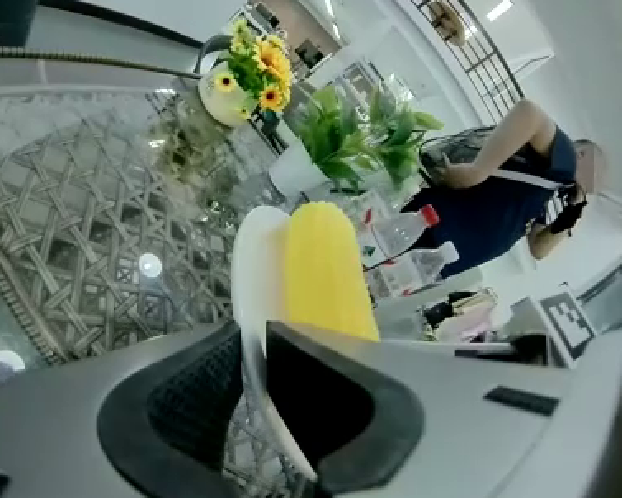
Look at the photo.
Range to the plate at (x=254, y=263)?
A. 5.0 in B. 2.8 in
A

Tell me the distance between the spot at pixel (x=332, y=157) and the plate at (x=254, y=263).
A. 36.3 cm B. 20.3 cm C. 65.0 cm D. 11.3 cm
A

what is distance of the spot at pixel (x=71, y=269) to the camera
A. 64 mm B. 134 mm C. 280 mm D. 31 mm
B

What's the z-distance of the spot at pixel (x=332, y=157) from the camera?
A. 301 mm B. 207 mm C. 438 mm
C

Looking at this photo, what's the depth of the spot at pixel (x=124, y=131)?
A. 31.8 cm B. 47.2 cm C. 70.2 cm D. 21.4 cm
D

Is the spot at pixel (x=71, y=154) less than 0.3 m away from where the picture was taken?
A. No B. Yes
B

